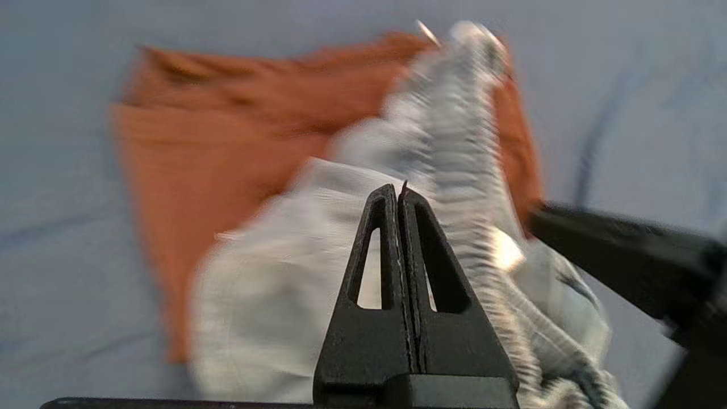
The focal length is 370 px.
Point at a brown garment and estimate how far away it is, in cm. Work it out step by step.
Position in the image: (225, 118)
Edge pixels: (137, 74), (284, 188)
Size in pixels = √((284 - 137)² + (188 - 74)²) = 186 px
Actual size ≈ 12.4 cm
Depth = focal length · actual size / size in pixels = 370 · 12.4 / 186 = 24.7 cm
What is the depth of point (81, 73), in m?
0.241
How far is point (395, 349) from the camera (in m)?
0.075
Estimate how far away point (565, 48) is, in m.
0.400
